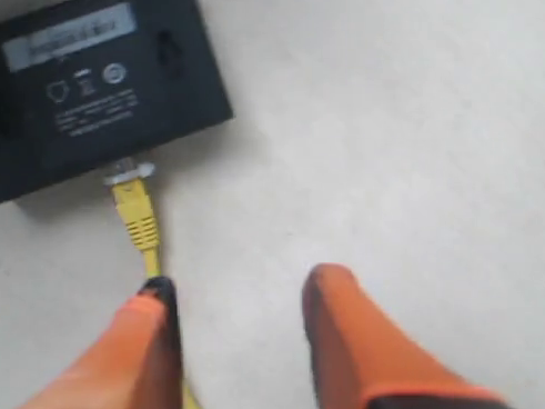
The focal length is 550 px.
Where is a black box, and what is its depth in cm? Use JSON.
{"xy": [79, 85], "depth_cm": 17.8}
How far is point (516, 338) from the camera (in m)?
0.222
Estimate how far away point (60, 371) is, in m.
0.203
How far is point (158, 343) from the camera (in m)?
0.085
